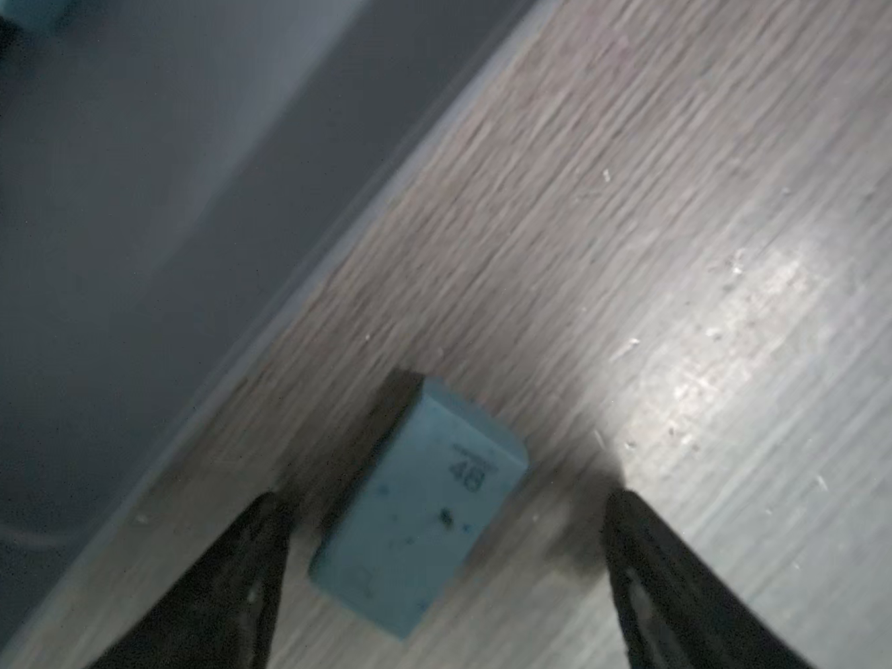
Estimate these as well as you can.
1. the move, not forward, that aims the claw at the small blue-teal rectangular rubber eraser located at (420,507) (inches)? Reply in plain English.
0.1 in left and 0.5 in up, then it's aligned.
